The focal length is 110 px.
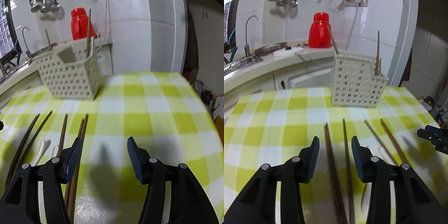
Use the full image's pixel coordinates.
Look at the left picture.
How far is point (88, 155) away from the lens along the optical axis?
17.1 centimetres

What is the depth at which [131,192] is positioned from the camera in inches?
4.79

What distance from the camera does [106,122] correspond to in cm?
21.7

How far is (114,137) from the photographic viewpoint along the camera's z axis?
0.192 meters

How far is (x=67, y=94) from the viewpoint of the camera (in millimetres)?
270

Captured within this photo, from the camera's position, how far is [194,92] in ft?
0.858

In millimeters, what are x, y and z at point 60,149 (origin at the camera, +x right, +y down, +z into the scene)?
(-97, 72, 178)

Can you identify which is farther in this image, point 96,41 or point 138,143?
point 96,41

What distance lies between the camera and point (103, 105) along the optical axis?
0.254 m

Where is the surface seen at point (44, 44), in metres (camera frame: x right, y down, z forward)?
(-0.572, -0.597, 0.647)

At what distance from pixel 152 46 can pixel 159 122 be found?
31.9cm

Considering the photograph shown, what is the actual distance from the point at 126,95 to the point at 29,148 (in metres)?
0.276

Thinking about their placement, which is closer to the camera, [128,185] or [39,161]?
[128,185]

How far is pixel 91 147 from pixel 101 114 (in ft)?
0.264

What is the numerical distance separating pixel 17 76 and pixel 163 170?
0.629 meters

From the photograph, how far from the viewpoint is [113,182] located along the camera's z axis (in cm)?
13.5

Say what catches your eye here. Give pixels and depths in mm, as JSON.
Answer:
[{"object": "green-and-white checked tablecloth", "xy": [155, 106], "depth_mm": 233}, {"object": "white perforated utensil basket", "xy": [71, 78], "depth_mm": 225}, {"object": "white spoon", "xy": [42, 150], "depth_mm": 172}]

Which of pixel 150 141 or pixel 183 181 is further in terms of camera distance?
pixel 150 141
